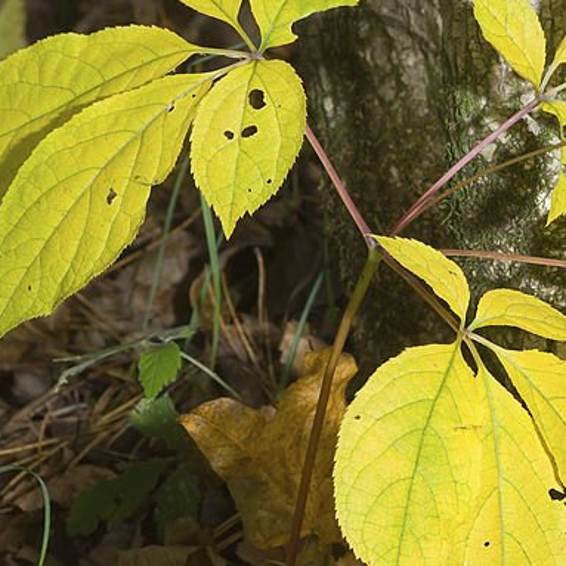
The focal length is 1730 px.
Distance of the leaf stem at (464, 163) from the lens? 656 millimetres
